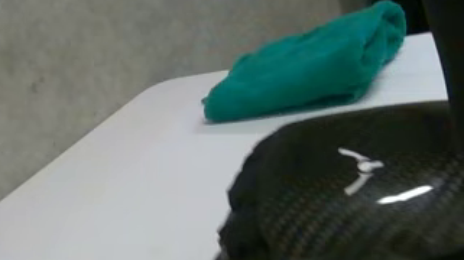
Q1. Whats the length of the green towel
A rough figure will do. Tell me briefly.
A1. About 0.25 meters, I think.

